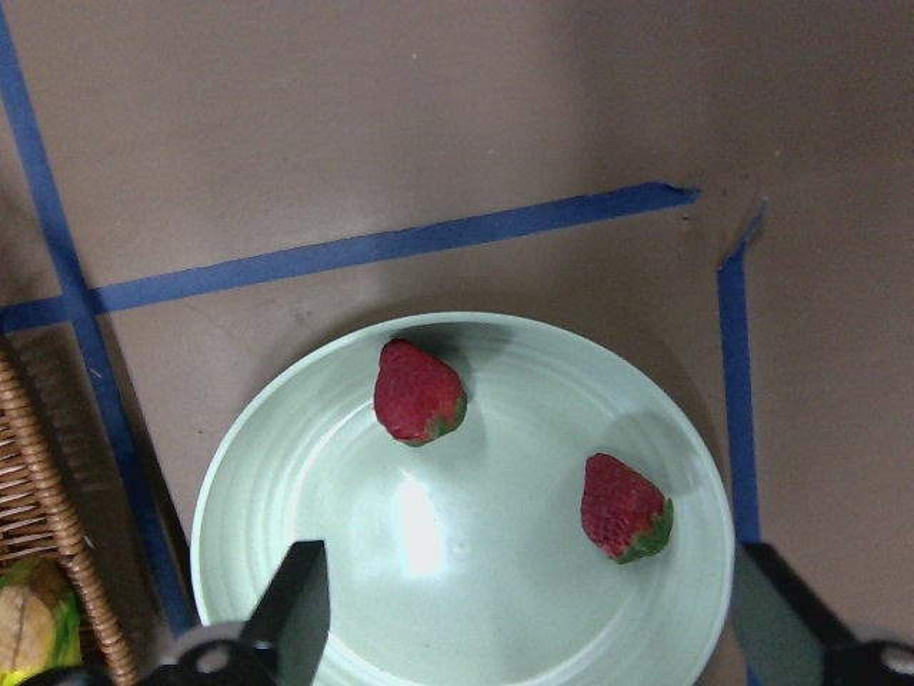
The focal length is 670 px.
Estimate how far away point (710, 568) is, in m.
0.248
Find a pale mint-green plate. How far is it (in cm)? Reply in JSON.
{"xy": [471, 579], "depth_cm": 26.6}
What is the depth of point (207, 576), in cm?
24.3
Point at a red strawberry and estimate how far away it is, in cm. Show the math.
Pixel: (626, 515)
Endpoints: (585, 478), (663, 548)
Size in pixels = √((663 - 585)² + (548 - 478)²) = 105 px
Real size ≈ 3.5 cm
Distance from the camera = focal length × real size / size in pixels = 670 × 3.5 / 105 = 22.3 cm
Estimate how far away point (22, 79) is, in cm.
22.4
